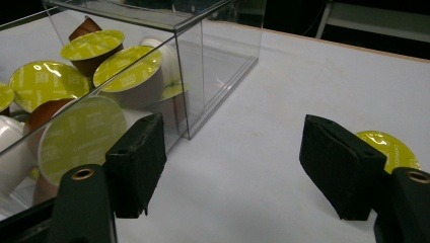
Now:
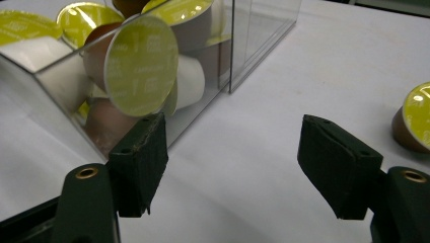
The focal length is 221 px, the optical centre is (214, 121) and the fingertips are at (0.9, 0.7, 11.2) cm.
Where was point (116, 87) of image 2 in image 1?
[53, 169]
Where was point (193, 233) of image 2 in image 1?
out of view
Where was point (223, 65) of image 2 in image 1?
[179, 115]
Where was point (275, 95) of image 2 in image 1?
[233, 138]
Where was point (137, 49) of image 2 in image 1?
[75, 130]
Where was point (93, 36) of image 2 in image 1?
[34, 126]
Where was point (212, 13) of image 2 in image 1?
[163, 70]
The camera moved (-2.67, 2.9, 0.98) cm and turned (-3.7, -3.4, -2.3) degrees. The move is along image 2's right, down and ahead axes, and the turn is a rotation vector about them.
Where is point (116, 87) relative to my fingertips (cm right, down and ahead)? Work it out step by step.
Match in image 1: (53, 169)
Lens distortion: small
Corrected for the turn = (53, 169) rotated by (3.7, 3.4, 2.3) degrees = (72, 147)
Shift in y = 147 - 87 = 60 px
Pixels from centre = 147 - 121 = 26 px
Depth = (focal length × move down - pixels from centre × move ahead) / shift = (221 × 2.9 - 26 × 0.98) / 60 = (640.9 - 25.48) / 60 = 615.42 / 60 = 10.3 cm
Right of the camera = (x - centre x) × depth / focal length = (116 - 214) × 10.3 / 221 = -4.6 cm
Down from the camera = (y - centre y) × depth / focal length = (87 - 121) × 10.3 / 221 = -1.6 cm
Offset = (right, down, depth) - fingertips = (-4.6, -1.6, 10.3) - (0.9, 0.7, 11.2) = (-5.5, -2.3, -0.9) cm
Would closing now pinch that exact spot? no
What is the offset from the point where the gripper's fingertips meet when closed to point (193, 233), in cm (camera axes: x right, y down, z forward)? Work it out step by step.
Match in image 1: out of view, so can't triangulate
Depth by eye ≈ 13.0 cm
Right of the camera = (x - centre x) × depth / focal length = (193 - 214) × 13.0 / 221 = -1.2 cm
Down from the camera = (y - centre y) × depth / focal length = (233 - 121) × 13.0 / 221 = 6.6 cm
Offset = (right, down, depth) - fingertips = (-1.2, 6.6, 13.0) - (0.9, 0.7, 11.2) = (-2.1, 5.9, 1.8) cm
Would closing now pinch that exact spot? no
